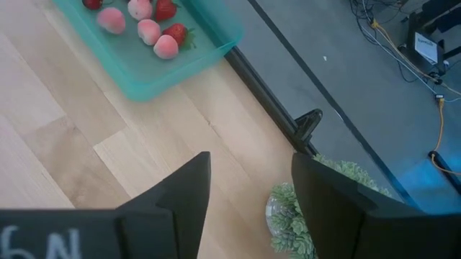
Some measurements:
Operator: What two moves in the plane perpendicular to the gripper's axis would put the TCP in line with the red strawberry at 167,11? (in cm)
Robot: 10.6 cm to the left and 9.8 cm up
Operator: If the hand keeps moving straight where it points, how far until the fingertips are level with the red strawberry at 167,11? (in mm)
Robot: 296 mm
